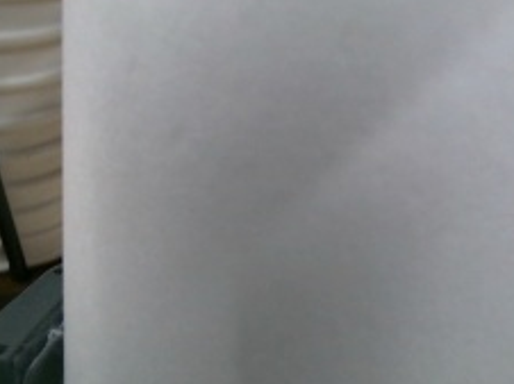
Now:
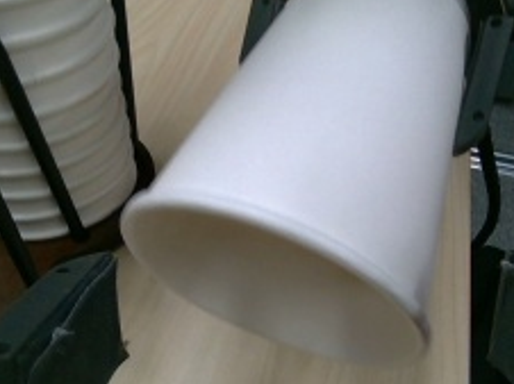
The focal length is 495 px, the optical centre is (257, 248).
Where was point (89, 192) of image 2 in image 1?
[35, 221]
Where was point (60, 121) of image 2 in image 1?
[14, 139]
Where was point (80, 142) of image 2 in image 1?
[34, 163]
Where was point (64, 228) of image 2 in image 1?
[4, 264]
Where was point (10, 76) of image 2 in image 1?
out of view
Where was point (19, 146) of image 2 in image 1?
out of view
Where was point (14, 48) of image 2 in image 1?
out of view
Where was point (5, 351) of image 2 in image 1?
on the gripper
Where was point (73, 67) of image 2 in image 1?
[40, 82]
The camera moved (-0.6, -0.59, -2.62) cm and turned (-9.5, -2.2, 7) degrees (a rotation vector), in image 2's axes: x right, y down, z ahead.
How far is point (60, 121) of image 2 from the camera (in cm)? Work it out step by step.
Same point in image 1: (14, 139)
Lens distortion: small
With the camera's turn undone = (14, 139) rotated by (9.5, 2.2, -7) degrees = (10, 83)
Parallax in x = 10 - 60 = -50 px
Pixels from centre = 10 - 257 = -247 px
Depth = (focal length * move right - pixels from centre * move ahead) / parallax = (495 * (-0.6) - (-247) * (-2.62)) / (-50) = (-297 - 647.14) / (-50) = -944.14 / (-50) = 18.9 cm
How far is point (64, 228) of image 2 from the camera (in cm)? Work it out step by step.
Same point in image 1: (4, 264)
Lens distortion: small
With the camera's turn undone = (4, 264) rotated by (9.5, 2.2, -7) degrees = (26, 211)
Parallax in x = 26 - 64 = -38 px
Pixels from centre = 26 - 257 = -231 px
Depth = (focal length * move right - pixels from centre * move ahead) / parallax = (495 * (-0.6) - (-231) * (-2.62)) / (-38) = (-297 - 605.22) / (-38) = -902.22 / (-38) = 23.7 cm
